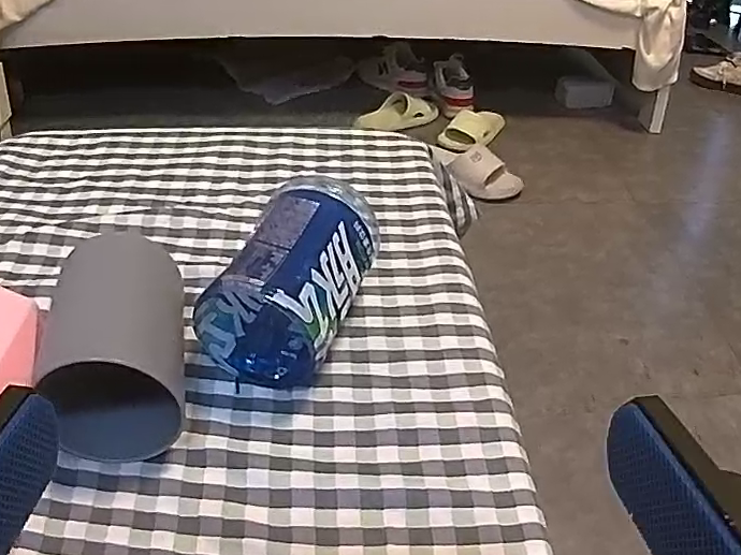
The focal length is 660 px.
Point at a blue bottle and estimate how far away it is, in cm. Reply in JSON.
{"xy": [267, 318], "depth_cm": 30.1}
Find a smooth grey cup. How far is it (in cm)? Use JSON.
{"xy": [112, 347], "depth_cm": 26.2}
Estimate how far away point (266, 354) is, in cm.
31.4
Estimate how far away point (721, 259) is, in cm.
127.0
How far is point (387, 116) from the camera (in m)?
1.741
